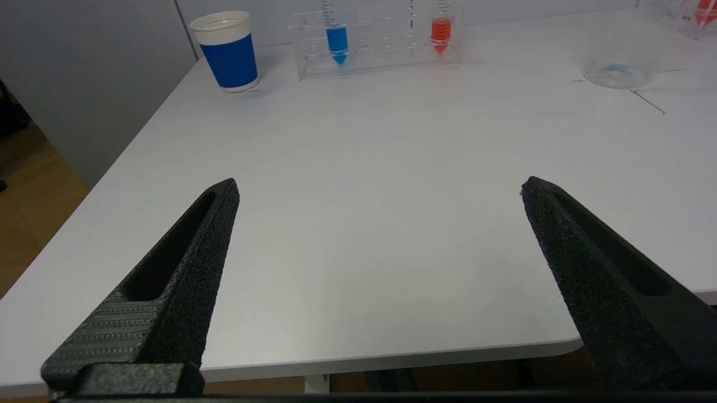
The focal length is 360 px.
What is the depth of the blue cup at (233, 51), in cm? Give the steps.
Actual span ≈ 6.7 cm
Edge pixels: (204, 56), (254, 48)
Span in the image = √((254 - 204)² + (56 - 48)²) = 51 px
Distance from the camera = focal length · actual span / span in the image = 360 · 6.7 / 51 = 47.3 cm
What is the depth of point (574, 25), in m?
0.59
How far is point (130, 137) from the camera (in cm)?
86.0
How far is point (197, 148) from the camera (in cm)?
42.0
